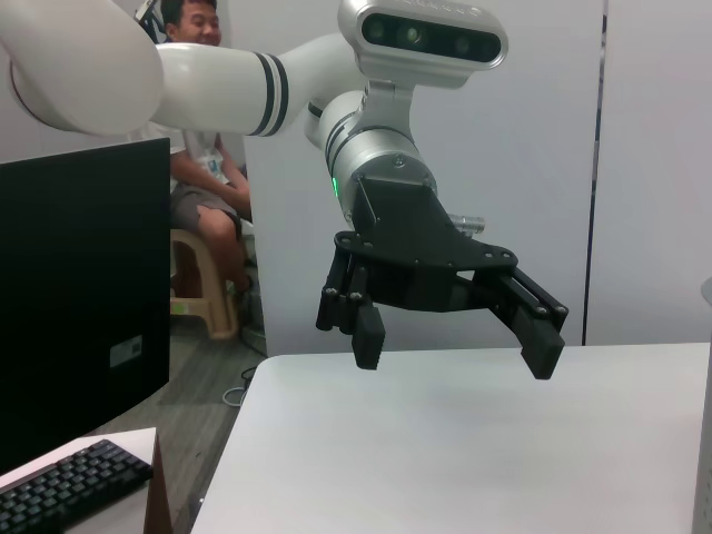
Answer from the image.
distance from camera to the keyboard at (66, 490): 86 centimeters
the monitor at (77, 300) range from camera: 78 centimeters
which nearer the surface at (641, 323) or the surface at (374, 468): the surface at (374, 468)
straight-line distance the monitor at (77, 300) to the surface at (274, 399): 27 centimeters
viewer distance to the surface at (494, 147): 74 centimeters
